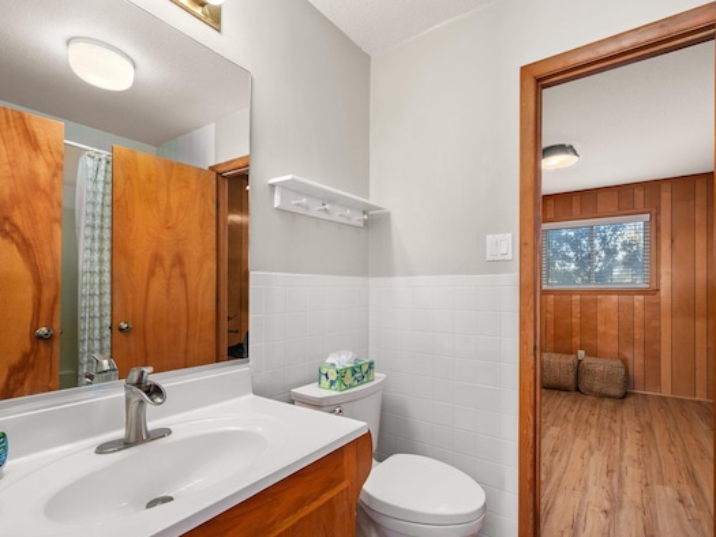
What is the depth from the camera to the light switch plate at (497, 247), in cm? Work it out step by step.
Edge pixels: (499, 233), (499, 261)
Real size parallel to the image plane ≈ 11.5 cm
Size in pixels = 261 - 233 = 28 px
Focal length ≈ 360 px
Distance = focal length × real size / size in pixels = 360 × 11.5 / 28 = 147.9 cm
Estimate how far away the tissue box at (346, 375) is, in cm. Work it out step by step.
Edge pixels: (317, 379), (375, 373)
Real size parallel to the image plane ≈ 22.5 cm
Size in pixels = √((375 - 317)² + (379 - 373)²) = 58 px
Distance = focal length × real size / size in pixels = 360 × 22.5 / 58 = 139.7 cm
